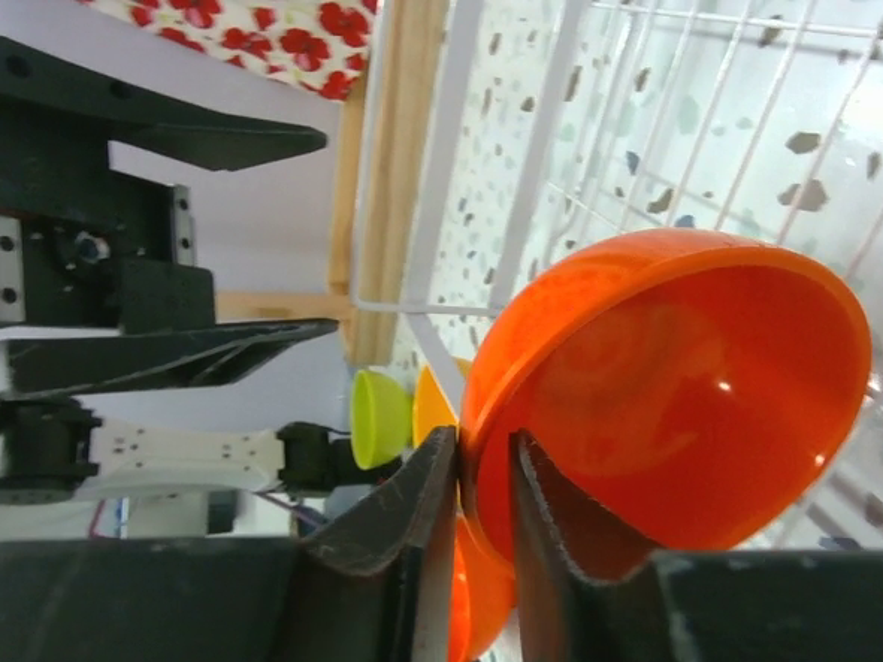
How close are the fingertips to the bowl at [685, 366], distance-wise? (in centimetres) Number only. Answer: 8.2
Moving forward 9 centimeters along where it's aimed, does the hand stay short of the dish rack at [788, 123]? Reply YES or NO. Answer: YES
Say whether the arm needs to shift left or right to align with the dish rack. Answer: right
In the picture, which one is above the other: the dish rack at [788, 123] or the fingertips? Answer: the dish rack at [788, 123]
